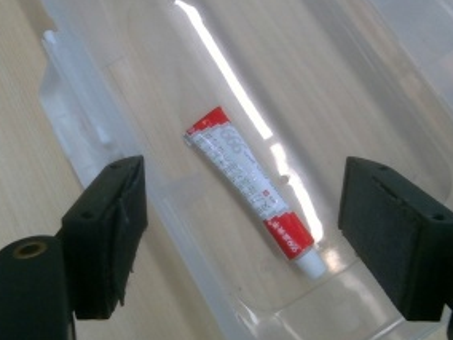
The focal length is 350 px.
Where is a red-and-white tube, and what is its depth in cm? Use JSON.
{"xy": [212, 134], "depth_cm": 23.8}
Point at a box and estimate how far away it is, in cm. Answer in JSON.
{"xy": [287, 43], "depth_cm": 26.4}
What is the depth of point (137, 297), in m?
0.230
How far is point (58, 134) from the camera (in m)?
0.196
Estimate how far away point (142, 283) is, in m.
0.232
